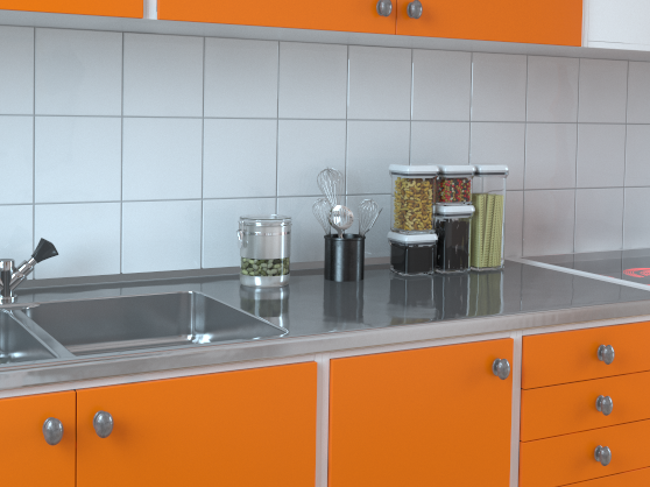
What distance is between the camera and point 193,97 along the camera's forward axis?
2345 mm

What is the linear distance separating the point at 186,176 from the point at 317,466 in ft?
2.64

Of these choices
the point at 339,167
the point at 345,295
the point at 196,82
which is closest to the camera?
the point at 345,295

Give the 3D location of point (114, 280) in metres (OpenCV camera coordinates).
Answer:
(-0.46, 0.08, 2.31)

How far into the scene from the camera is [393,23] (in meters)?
2.15

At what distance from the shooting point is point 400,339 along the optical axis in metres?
1.88

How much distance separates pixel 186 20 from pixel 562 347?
38.4 inches

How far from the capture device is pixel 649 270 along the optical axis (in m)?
2.56

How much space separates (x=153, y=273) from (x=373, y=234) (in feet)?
1.88

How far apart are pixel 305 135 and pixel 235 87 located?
0.70 ft

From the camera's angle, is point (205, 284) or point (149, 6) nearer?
point (149, 6)

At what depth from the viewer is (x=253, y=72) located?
240cm

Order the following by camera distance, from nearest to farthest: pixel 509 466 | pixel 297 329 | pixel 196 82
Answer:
pixel 297 329
pixel 509 466
pixel 196 82

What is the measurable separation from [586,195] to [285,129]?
3.18 ft

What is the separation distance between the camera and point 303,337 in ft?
5.87

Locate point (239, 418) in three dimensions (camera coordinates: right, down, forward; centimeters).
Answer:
(-14, 29, 175)

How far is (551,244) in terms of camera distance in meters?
2.88

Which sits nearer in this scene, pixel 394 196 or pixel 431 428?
pixel 431 428

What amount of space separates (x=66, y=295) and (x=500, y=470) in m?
0.93

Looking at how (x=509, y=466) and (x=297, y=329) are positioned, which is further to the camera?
(x=509, y=466)

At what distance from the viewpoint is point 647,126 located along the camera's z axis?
300 centimetres

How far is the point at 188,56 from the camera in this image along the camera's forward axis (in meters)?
2.33

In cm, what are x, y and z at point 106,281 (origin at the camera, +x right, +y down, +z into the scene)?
(-48, 8, 230)
